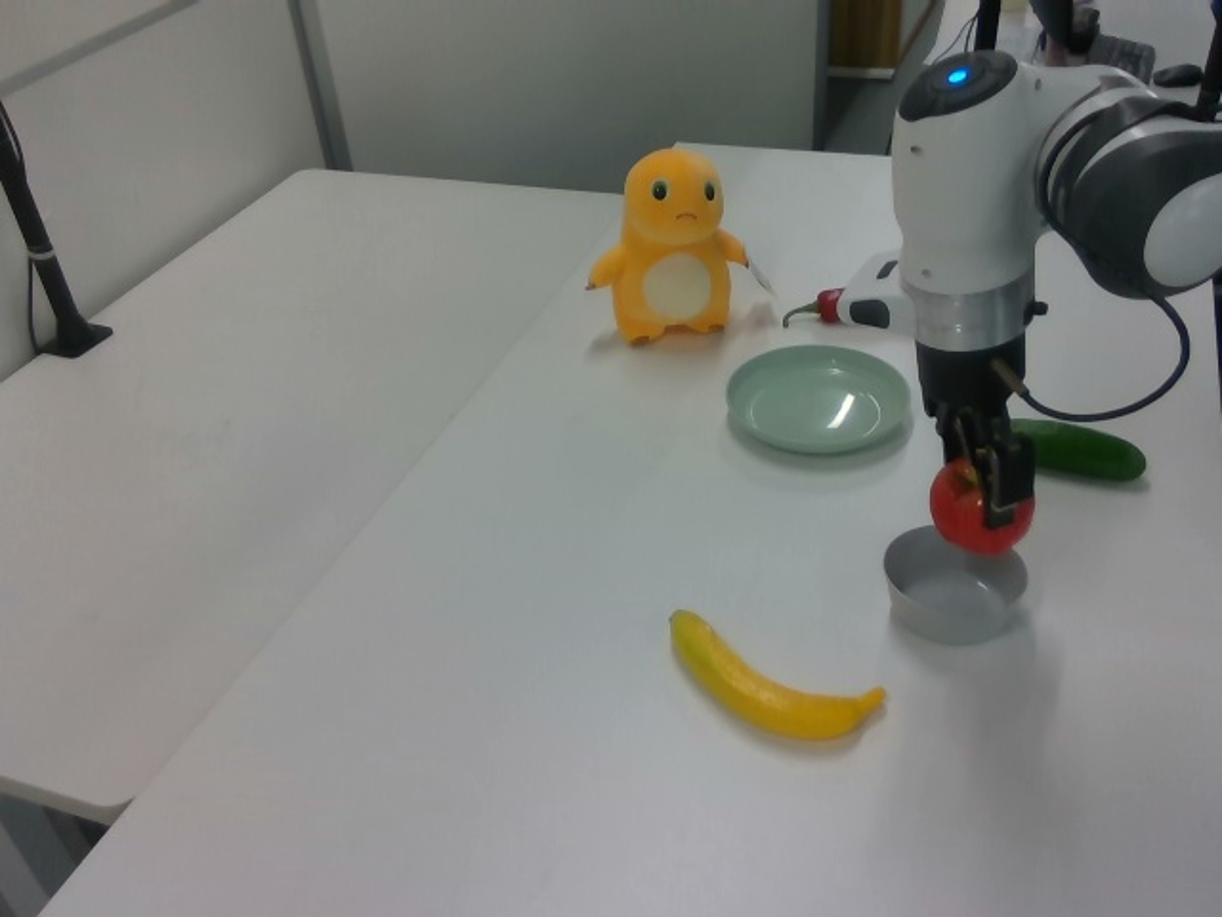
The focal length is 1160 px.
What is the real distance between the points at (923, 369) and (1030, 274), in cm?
10.5
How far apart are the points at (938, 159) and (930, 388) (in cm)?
19.1
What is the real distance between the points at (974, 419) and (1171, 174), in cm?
24.5
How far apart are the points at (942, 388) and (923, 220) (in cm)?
14.2
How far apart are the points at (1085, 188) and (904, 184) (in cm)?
10.8
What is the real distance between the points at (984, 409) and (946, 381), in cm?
3.6
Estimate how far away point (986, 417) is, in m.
0.832
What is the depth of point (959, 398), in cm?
82.6
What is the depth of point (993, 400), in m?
0.824
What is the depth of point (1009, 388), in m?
0.823
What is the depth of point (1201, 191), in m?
0.640
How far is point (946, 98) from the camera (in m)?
0.696
